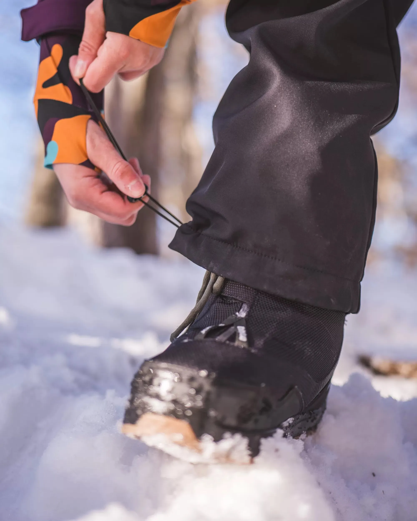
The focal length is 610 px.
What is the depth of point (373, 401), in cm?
88.4
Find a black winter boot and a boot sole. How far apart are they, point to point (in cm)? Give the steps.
Black winter boot: at (239, 370), depth ≈ 64.6 cm
Boot sole: at (212, 414), depth ≈ 62.3 cm
Gap in the image plane ≈ 4.9 cm
Depth gap = 64.6 − 62.3 = 2.3 cm
Distance = √(gap in the image plane² + depth gap²) = √(4.9² + 2.3²) = 5.4 cm
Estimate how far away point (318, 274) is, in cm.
74.6
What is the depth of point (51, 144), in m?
0.94
